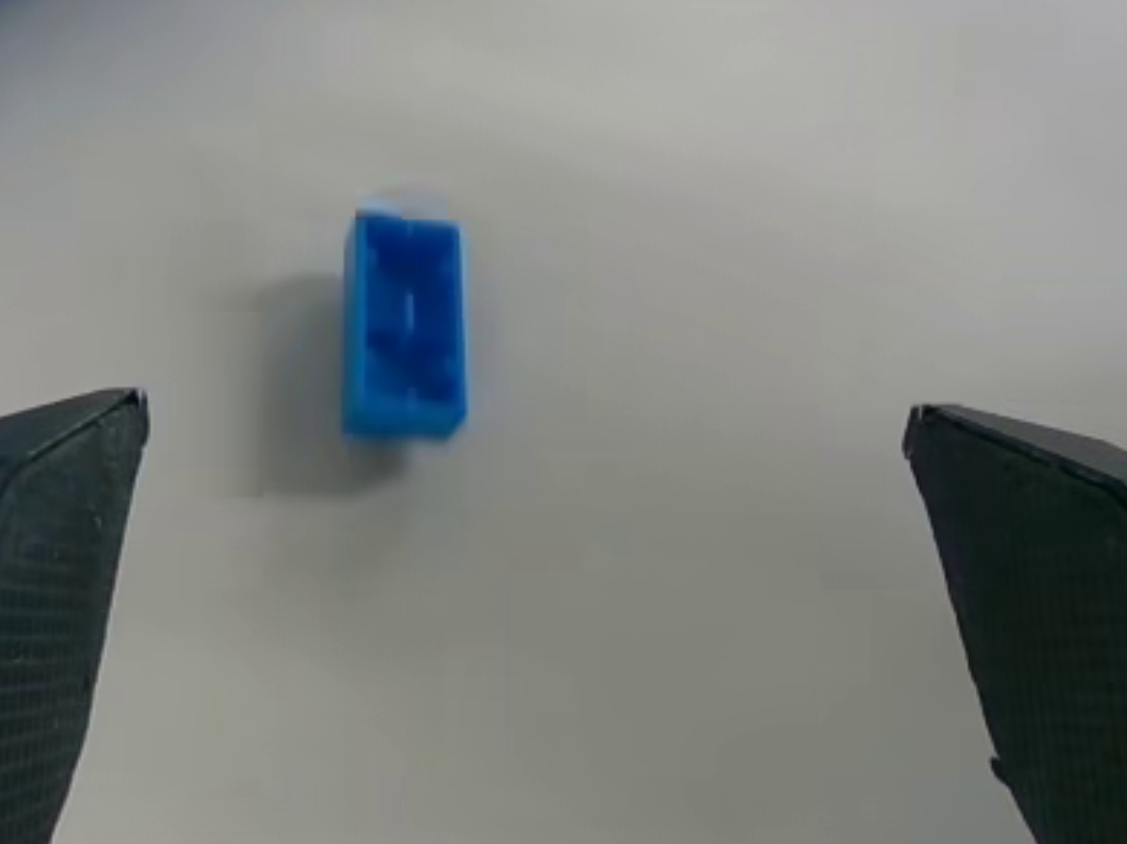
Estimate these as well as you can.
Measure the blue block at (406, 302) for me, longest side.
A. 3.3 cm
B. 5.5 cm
A. 3.3 cm

